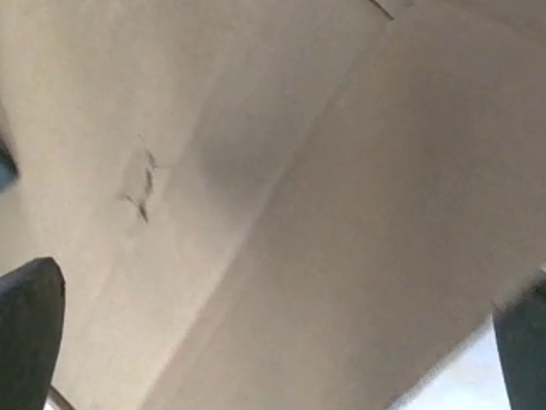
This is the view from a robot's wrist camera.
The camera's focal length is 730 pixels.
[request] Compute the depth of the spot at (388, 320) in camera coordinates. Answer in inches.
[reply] It's 5.0 in away.
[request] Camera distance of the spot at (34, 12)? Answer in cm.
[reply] I'd estimate 17.3 cm.
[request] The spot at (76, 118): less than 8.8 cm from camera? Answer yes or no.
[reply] no
